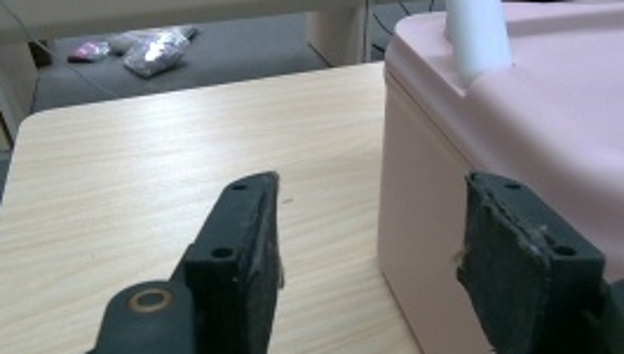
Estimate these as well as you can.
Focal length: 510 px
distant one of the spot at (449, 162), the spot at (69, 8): spot at (69, 8)
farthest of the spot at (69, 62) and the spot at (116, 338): spot at (69, 62)
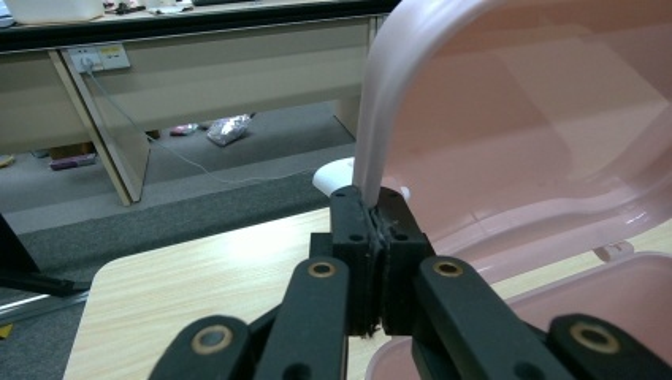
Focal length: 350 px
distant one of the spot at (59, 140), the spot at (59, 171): spot at (59, 171)
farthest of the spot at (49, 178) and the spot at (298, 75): spot at (49, 178)
